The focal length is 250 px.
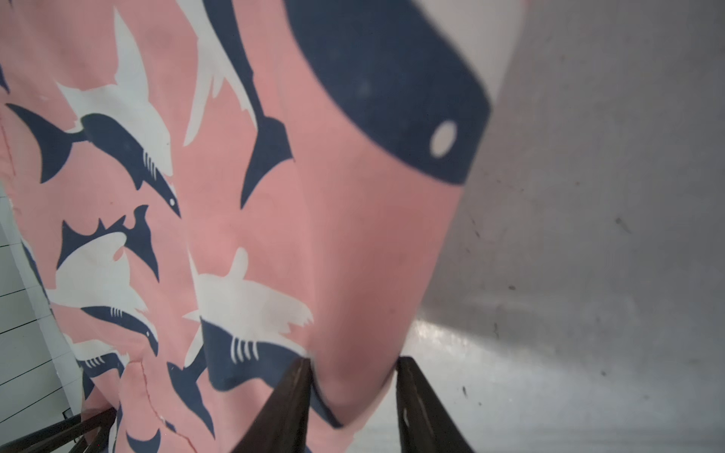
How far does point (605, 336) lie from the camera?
81mm

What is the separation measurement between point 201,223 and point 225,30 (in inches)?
2.97

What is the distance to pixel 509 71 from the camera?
0.258 ft

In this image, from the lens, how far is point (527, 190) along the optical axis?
0.082 metres

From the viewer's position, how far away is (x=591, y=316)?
0.267 ft

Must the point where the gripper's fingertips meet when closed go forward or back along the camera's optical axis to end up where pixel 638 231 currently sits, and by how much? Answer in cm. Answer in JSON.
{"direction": "back", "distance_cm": 2.3}

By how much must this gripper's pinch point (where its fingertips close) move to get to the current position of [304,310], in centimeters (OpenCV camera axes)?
(-2.2, -1.8, 0.9)

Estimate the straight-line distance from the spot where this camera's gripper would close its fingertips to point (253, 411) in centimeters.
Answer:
6.3

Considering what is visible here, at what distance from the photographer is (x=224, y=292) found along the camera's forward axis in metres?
0.117

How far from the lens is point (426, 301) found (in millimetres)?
106

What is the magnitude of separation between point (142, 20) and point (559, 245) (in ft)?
0.623

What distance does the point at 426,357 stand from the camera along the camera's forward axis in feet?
0.364

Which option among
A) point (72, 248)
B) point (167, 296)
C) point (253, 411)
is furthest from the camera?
point (72, 248)

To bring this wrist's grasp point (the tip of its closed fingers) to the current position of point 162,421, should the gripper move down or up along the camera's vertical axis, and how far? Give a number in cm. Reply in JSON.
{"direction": "down", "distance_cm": 8.9}

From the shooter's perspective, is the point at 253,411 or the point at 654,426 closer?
the point at 654,426

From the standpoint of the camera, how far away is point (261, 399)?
0.386 feet

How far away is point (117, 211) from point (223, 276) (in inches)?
4.78

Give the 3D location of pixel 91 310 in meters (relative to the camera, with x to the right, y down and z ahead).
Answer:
(-0.226, 0.067, 0.216)

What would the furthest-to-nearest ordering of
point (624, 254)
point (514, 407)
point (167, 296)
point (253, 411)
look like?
point (167, 296)
point (253, 411)
point (514, 407)
point (624, 254)

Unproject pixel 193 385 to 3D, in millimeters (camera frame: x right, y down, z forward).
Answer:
(-111, 102, 174)

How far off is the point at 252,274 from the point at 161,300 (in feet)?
0.369

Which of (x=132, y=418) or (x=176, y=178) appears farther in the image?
(x=132, y=418)

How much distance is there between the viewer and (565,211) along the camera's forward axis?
0.259 ft

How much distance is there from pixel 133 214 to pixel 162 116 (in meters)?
0.079

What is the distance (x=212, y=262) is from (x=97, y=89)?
0.122 meters

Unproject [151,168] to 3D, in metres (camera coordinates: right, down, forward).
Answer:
(-0.118, -0.031, 0.147)

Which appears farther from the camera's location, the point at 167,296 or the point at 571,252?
the point at 167,296
